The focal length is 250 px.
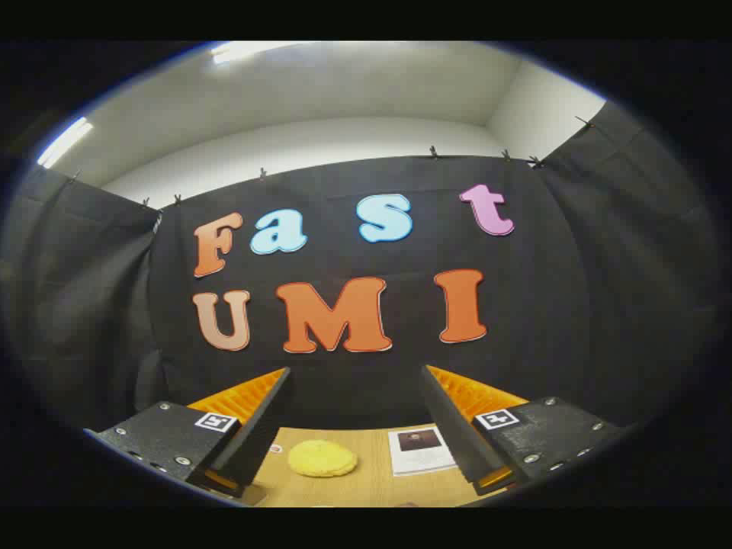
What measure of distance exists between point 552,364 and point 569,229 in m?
0.673

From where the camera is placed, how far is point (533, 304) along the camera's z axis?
75.6 centimetres

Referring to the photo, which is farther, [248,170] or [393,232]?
[248,170]

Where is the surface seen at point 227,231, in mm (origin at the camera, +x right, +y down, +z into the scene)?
(-529, -196, 846)

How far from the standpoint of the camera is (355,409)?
0.687m

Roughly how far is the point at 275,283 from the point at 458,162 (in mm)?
900

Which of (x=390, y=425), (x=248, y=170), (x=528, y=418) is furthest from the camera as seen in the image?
(x=248, y=170)

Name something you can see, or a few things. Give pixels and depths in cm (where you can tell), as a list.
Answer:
- printed sheet [422,450]: 53.2 cm
- wooden table [367,488]

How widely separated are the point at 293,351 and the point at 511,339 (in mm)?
727

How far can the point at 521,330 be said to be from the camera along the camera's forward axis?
0.734 metres

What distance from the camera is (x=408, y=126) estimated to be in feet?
6.605

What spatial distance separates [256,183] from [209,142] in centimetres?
176.4

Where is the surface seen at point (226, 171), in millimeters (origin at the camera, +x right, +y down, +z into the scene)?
(-1162, -1020, 1710)

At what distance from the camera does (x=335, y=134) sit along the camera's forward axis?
1.896 meters

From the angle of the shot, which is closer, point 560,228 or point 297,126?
point 560,228

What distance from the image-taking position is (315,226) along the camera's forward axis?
32.76 inches

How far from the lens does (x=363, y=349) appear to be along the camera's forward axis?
0.730 meters

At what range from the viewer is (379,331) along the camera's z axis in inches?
29.14
